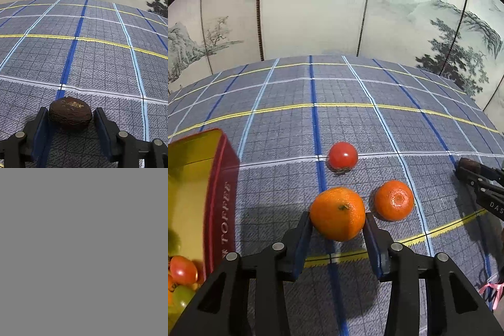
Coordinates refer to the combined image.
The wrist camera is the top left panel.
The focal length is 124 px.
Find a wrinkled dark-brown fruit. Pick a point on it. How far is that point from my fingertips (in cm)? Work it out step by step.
Where the fingertips would meet: pixel (71, 113), depth ≈ 12.9 cm
Wrinkled dark-brown fruit: pixel (70, 116), depth ≈ 10.2 cm
Ahead = object depth - fingertip depth = 10.2 - 12.9 = -2.7 cm
Right of the fingertips ≈ -0.1 cm
Down from the fingertips ≈ -0.5 cm
Distance = √(ahead² + right² + down²) = √((-2.7)² + (-0.1)² + (-0.5)²) = 2.7 cm
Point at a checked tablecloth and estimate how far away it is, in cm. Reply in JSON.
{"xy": [91, 56], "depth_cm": 18.4}
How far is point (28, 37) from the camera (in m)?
0.220
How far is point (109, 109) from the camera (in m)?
0.128
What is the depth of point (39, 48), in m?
0.197
